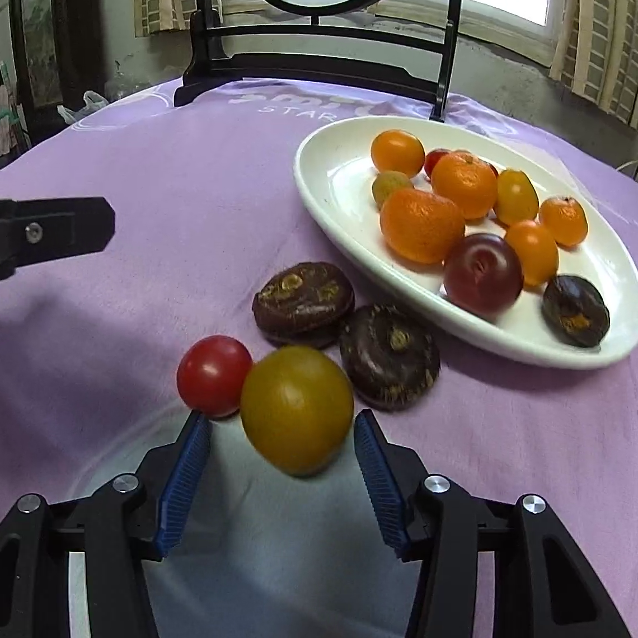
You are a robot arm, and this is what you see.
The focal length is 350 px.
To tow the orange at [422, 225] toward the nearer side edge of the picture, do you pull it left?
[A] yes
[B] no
B
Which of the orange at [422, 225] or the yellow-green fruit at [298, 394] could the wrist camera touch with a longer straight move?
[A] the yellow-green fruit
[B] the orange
B
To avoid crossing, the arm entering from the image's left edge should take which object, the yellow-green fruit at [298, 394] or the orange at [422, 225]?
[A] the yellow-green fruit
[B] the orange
A
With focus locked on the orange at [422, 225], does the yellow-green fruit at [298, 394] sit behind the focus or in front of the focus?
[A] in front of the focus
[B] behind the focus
A
